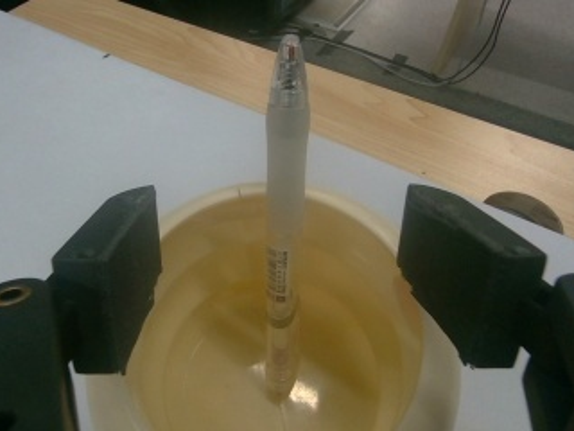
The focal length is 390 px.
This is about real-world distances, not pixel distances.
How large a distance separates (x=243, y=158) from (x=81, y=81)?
166 mm

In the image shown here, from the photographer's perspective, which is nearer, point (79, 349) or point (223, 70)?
point (79, 349)

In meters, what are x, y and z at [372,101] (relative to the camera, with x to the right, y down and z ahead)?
(0.070, -0.096, 0.334)

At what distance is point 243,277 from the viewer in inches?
6.78

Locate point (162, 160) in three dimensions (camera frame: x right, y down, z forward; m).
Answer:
(-0.086, -0.037, 0.261)

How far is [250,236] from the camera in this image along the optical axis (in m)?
0.15

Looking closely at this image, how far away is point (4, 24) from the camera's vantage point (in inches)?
14.06

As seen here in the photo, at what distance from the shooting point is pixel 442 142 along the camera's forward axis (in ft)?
1.01

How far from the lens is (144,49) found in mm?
372

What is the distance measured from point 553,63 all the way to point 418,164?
1.58 meters

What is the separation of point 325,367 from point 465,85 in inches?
58.43

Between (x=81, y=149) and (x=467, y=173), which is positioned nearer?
(x=81, y=149)

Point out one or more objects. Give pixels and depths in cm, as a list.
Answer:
- cup (214, 358): 18.4 cm
- pale translucent pen (286, 180): 10.7 cm

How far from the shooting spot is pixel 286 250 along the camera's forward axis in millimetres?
122

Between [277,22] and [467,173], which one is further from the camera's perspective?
[277,22]

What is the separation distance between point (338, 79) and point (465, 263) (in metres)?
0.30

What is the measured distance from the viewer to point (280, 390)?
0.570 feet

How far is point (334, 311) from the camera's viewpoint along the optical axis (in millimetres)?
171
